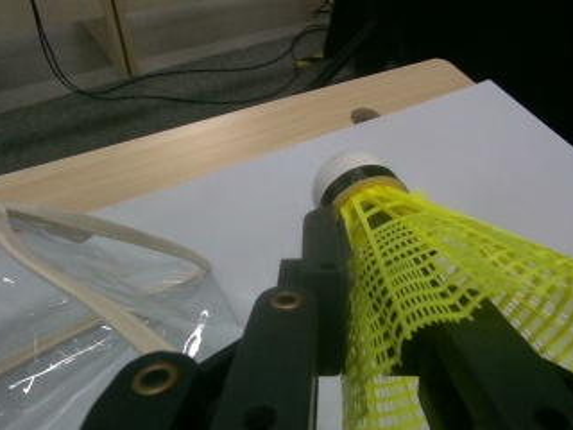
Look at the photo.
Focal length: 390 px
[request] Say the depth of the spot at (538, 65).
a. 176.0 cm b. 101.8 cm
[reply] b
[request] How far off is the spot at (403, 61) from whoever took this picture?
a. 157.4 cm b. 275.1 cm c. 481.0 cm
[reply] a
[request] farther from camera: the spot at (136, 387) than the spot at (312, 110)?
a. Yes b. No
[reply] b
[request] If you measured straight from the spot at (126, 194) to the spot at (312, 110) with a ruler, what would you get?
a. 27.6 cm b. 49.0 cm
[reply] a
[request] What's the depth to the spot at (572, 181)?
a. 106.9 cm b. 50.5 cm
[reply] b
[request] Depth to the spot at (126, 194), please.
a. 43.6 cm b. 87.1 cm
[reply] a
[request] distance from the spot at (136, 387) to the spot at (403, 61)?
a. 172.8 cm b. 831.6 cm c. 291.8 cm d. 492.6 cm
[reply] a
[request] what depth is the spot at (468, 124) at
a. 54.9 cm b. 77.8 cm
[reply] a
